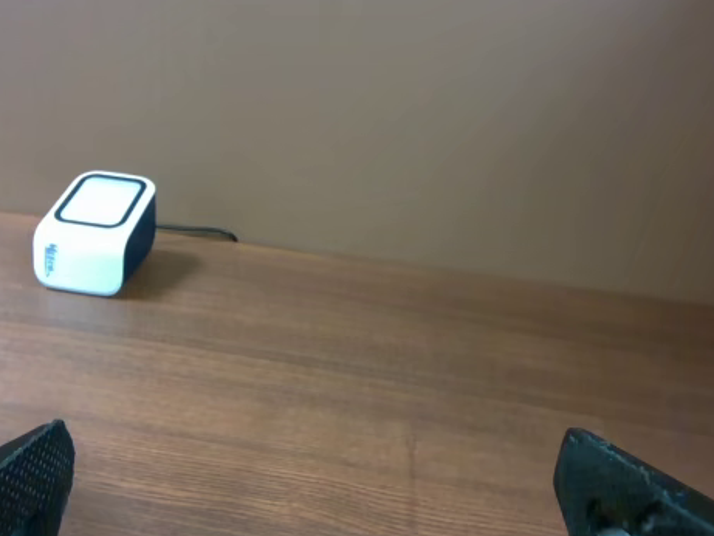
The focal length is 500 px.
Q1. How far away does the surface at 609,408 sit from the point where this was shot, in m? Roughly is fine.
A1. It's 0.44 meters away.

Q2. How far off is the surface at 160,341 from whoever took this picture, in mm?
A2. 420 millimeters or so.

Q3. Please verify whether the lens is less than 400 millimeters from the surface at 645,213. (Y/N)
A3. N

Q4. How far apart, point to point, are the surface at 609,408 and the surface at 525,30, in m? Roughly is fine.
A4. They're about 0.37 meters apart.

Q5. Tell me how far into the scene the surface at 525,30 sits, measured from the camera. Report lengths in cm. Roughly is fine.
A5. It's about 53 centimeters away.

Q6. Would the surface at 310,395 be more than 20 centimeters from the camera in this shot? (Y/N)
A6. Y

